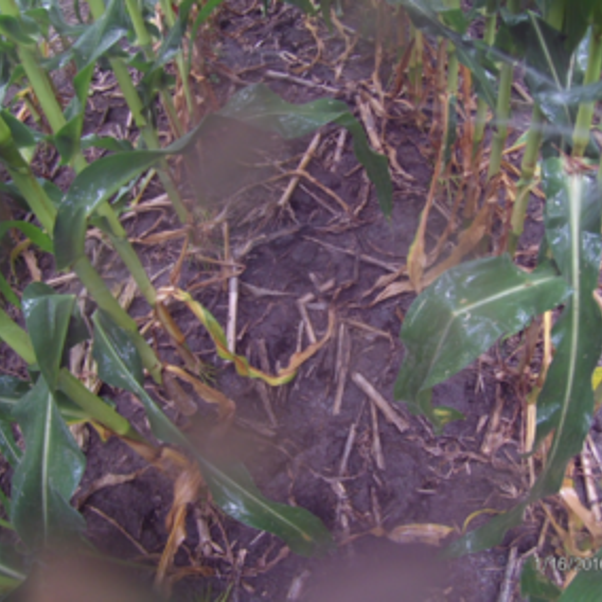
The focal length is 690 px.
Quick check: the dry brown leaf near (420, 533) wider than 1 cm?
A: Yes B: No
Answer:
A
Which one is closer up, the dry brown leaf near (420, 533) or the green corn leaf near (573, 342)?
A: the green corn leaf B: the dry brown leaf
Answer:
A
Straight-line distance, the dry brown leaf near (420, 533) to the green corn leaf near (573, 342)?
A: 60.2 cm B: 34.5 cm C: 19.7 cm
Answer:
B
What is the maximum extent of the dry brown leaf near (420, 533)?
A: 15.3 cm B: 8.2 cm C: 4.4 cm
Answer:
B
